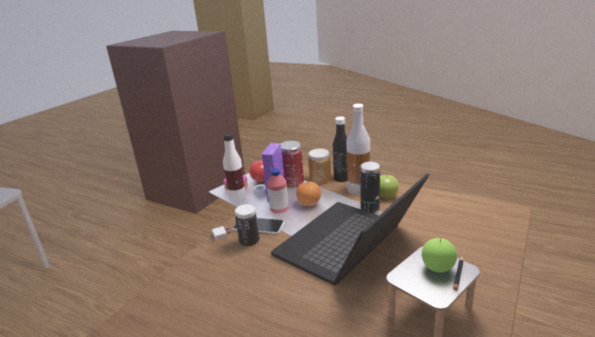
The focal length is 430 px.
Tell me the distance from the viewpoint to the plug located at x=219, y=232.
[a] 70 centimetres [b] 127 centimetres
b

What is the range offset of the jar located at x=319, y=166 behind the pen located at x=458, y=274?
[a] 34 centimetres [b] 61 centimetres
b

which one closer to camera, the spot at x=184, y=192 or the spot at x=517, y=262?
[a] the spot at x=517, y=262 [b] the spot at x=184, y=192
a

How far is the spot at x=336, y=180 beyond the spot at x=386, y=267 as seen from the camera?
[a] 146 centimetres [b] 44 centimetres [c] 267 centimetres [d] 80 centimetres
b

Which of the spot at x=344, y=254 and the spot at x=361, y=232 is the camera farther from?
[a] the spot at x=344, y=254 [b] the spot at x=361, y=232
a

